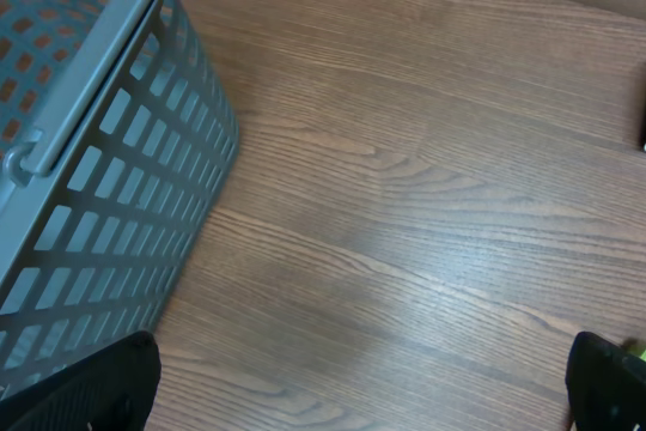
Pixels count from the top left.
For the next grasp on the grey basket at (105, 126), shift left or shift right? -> That's left.
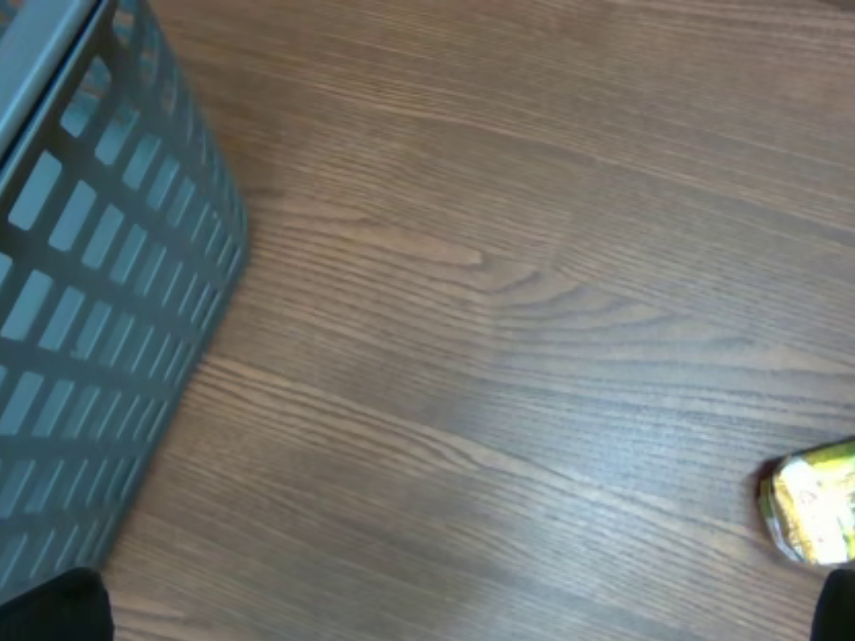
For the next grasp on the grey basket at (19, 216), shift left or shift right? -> That's left.
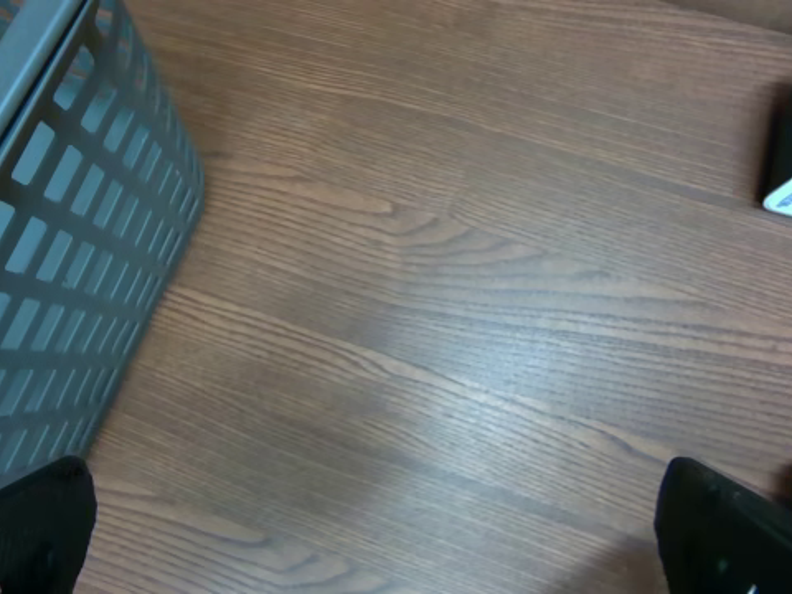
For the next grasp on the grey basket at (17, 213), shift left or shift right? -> That's left.
